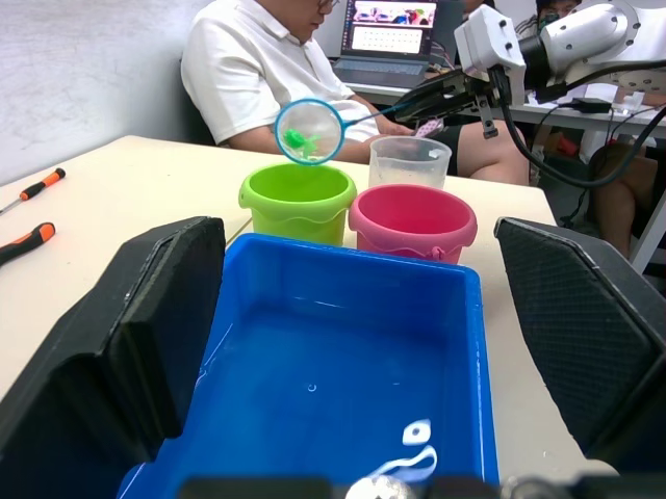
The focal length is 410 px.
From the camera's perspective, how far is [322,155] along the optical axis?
1.343 ft

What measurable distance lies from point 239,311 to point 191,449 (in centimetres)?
11.5

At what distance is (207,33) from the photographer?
803mm

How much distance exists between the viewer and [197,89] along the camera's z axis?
83.5cm

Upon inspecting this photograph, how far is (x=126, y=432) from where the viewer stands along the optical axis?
0.063m

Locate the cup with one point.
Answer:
(408, 162)

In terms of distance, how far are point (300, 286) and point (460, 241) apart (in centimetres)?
13.7

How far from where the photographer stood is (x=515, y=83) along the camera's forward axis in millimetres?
326

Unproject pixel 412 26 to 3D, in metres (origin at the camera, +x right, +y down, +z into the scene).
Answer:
(0.313, -0.822, 1.494)

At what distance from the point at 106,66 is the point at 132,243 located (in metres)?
0.816

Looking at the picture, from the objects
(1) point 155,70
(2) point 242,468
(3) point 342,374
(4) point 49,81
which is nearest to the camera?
(2) point 242,468

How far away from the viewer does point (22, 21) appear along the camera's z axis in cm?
58.8

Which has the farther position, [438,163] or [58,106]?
[58,106]

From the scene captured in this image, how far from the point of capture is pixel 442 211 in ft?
1.250

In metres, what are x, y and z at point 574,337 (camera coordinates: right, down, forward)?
(0.042, 0.015, 0.069)

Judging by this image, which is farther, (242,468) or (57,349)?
(242,468)

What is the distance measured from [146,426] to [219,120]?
84.4cm

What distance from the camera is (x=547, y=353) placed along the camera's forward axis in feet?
0.253
